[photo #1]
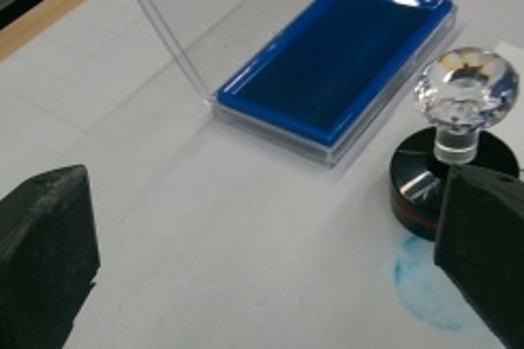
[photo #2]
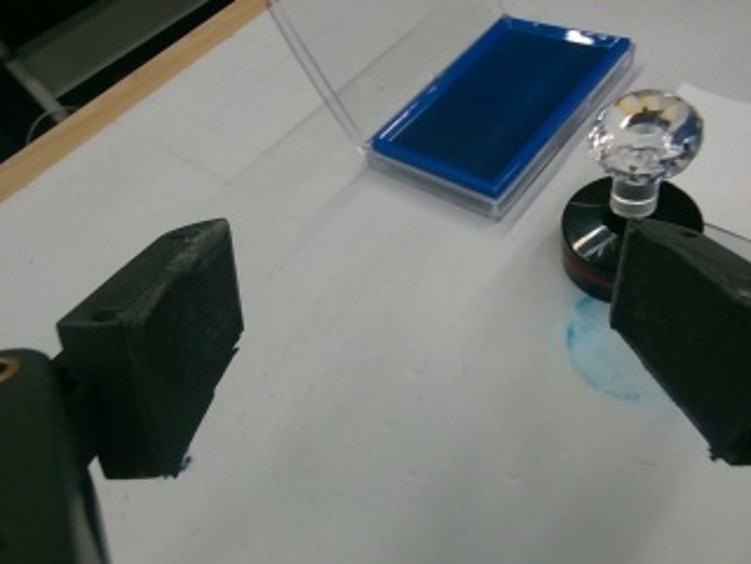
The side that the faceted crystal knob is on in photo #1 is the right.
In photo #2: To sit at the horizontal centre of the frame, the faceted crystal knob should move left.
